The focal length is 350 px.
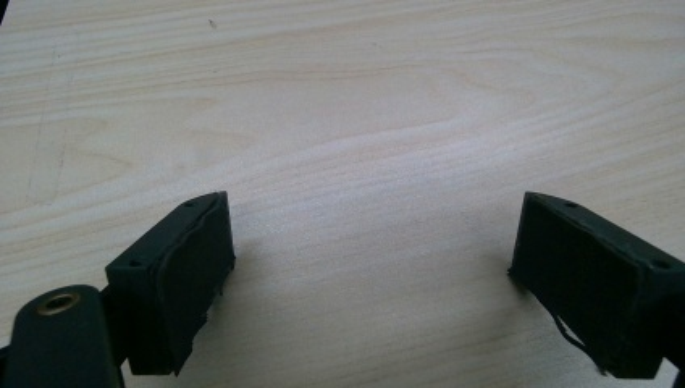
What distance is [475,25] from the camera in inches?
5.94

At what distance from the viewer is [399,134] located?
0.407 ft

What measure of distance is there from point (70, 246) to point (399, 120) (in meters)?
0.114

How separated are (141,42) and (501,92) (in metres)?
0.149

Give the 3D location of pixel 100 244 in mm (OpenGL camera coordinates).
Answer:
(-74, -15, -106)

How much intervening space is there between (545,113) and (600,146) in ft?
0.069

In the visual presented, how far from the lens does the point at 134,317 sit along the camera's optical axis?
6.2 cm

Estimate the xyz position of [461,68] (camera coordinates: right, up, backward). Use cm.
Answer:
(4.7, 5.0, -13.9)

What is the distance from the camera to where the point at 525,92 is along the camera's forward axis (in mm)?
132

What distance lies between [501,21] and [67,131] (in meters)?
0.179

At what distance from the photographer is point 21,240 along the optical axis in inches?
4.21

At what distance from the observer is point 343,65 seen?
0.140 meters

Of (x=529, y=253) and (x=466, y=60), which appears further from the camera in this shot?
(x=466, y=60)

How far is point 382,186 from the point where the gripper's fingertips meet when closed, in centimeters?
1.1

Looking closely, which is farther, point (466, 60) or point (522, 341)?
point (466, 60)

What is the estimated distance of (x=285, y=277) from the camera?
10.1 cm

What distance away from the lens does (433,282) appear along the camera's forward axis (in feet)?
0.329

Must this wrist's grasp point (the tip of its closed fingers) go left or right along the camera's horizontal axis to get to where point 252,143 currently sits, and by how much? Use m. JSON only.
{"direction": "left", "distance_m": 0.041}

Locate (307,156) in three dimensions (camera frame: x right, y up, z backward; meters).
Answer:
(-0.012, 0.013, -0.120)

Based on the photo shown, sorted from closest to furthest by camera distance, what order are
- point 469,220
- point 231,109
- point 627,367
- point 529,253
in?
point 627,367
point 529,253
point 469,220
point 231,109

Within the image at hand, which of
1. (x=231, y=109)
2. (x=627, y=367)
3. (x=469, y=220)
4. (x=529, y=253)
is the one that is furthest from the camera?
(x=231, y=109)

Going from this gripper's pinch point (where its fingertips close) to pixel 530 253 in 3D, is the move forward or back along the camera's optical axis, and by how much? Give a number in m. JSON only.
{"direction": "back", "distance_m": 0.034}

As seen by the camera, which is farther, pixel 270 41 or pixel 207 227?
pixel 270 41

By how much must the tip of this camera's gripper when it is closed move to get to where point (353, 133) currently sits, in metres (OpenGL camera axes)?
(-0.006, 0.029, -0.011)

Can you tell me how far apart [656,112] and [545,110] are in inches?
1.59

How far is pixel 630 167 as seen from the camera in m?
0.117
